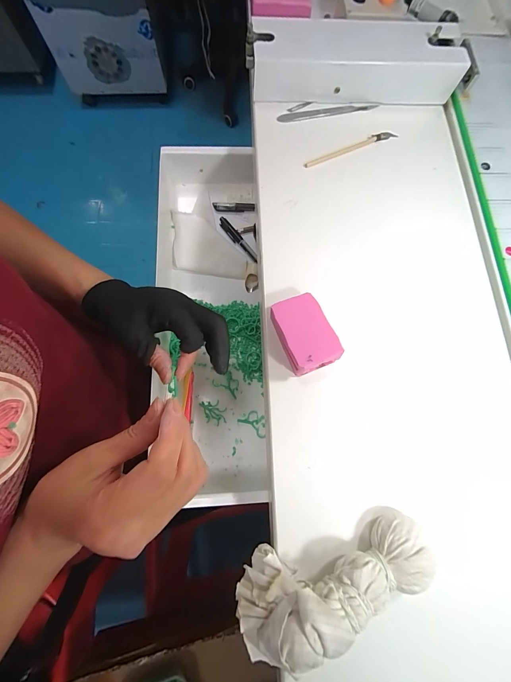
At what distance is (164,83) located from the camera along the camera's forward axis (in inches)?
47.10

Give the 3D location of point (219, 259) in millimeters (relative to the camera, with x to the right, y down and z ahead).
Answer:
(-55, -123, 416)

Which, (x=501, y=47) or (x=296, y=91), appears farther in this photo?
(x=501, y=47)

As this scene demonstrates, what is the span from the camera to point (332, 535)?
0.785 feet

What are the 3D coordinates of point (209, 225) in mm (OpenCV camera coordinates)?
(-69, -174, 416)

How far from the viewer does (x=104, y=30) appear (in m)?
1.027

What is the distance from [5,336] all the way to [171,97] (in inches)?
63.59

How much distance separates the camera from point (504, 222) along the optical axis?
0.317 metres

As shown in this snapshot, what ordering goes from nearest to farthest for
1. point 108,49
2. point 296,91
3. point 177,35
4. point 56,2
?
point 296,91
point 56,2
point 108,49
point 177,35

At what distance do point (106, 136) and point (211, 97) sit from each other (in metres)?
0.539

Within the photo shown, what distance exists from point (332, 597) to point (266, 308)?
235mm

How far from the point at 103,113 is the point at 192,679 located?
1.913m

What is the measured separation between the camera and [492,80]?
0.367 m

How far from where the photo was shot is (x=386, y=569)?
211 millimetres

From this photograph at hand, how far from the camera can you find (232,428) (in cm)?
35.6

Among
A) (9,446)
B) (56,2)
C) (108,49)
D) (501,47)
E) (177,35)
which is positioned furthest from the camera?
(177,35)

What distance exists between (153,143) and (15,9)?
58.6 centimetres

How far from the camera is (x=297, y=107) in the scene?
0.351 metres

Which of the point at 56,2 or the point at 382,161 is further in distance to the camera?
the point at 56,2

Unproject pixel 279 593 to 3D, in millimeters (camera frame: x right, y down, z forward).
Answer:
(18, 189, 207)

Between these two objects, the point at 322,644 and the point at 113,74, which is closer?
the point at 322,644

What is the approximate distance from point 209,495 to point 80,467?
14.9 cm

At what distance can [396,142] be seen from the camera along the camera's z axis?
1.152ft
